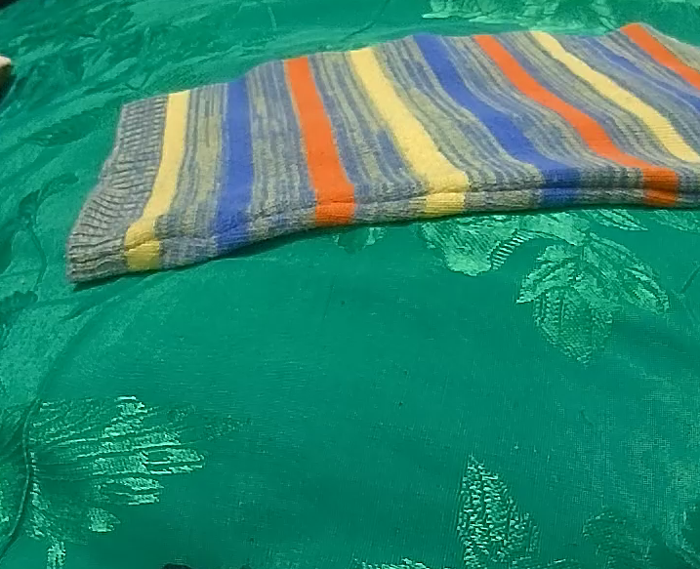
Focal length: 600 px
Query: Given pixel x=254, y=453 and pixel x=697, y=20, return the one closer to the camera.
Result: pixel x=254, y=453
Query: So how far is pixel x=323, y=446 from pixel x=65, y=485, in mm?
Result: 54
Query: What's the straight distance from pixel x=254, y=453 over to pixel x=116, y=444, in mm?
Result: 30
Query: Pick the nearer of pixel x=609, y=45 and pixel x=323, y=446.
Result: pixel x=323, y=446
